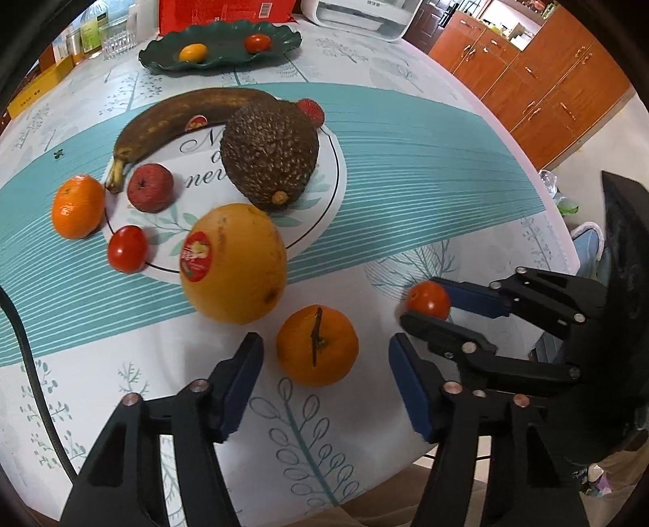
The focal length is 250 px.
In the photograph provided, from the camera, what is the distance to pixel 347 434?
12.3cm

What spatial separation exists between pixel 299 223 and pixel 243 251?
0.248ft

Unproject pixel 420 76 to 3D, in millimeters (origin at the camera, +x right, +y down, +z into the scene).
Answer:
(192, -390, 345)

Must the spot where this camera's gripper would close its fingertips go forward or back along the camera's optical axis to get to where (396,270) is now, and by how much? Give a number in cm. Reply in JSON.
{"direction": "forward", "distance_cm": 3.7}

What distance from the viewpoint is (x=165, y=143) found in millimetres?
154

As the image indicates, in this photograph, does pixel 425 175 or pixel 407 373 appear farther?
pixel 425 175

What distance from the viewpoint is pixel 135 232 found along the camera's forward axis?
0.110 metres

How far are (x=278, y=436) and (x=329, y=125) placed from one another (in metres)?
0.248

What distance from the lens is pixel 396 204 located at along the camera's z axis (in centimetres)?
19.0

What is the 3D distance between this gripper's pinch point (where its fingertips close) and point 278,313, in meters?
0.029

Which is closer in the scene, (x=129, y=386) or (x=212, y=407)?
(x=212, y=407)

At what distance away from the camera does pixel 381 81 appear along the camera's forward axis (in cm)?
27.9

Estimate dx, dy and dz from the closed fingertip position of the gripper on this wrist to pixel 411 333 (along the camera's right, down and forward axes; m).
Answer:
(0.054, 0.001, 0.011)

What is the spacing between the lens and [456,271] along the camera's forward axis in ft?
0.601

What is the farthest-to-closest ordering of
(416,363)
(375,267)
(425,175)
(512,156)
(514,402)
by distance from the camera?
1. (512,156)
2. (425,175)
3. (375,267)
4. (416,363)
5. (514,402)

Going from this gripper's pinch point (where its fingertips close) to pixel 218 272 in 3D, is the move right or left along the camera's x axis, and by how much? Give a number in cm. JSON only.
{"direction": "left", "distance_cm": 3.9}

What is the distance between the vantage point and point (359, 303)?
153 mm

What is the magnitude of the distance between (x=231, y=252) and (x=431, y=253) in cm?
15.1

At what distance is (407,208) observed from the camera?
0.191 meters

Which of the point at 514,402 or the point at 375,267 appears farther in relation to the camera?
the point at 375,267

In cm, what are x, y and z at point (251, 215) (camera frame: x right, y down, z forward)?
(-2.9, -2.4, 9.8)

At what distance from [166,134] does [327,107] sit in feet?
0.522

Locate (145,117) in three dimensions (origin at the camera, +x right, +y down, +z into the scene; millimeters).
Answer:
(-135, -120, 124)

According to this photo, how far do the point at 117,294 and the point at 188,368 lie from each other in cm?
6.5

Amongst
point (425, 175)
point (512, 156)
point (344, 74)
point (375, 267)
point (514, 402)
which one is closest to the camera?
point (514, 402)

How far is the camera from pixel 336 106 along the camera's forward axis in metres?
0.221

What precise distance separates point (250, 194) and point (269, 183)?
14mm
